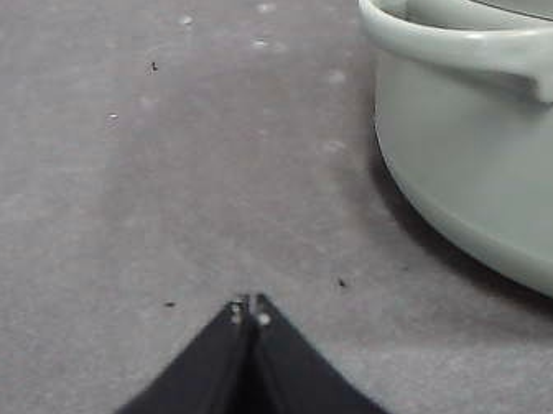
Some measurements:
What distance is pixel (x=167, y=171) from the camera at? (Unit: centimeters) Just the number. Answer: 40.2
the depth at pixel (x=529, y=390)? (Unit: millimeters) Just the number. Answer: 268
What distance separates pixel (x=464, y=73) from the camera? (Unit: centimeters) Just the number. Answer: 25.3
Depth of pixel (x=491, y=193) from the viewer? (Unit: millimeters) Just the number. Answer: 271
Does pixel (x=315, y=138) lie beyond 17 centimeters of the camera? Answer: yes
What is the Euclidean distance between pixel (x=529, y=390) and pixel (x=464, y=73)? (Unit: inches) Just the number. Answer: 4.4
